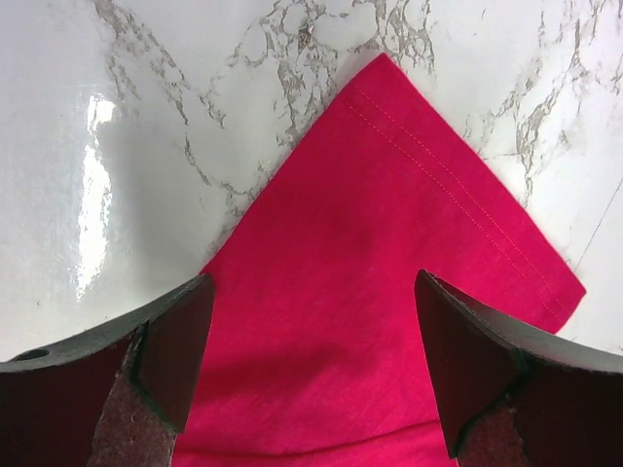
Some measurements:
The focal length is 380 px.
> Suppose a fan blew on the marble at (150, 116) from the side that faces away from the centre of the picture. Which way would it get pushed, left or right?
right
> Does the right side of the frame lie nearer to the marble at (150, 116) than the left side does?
no
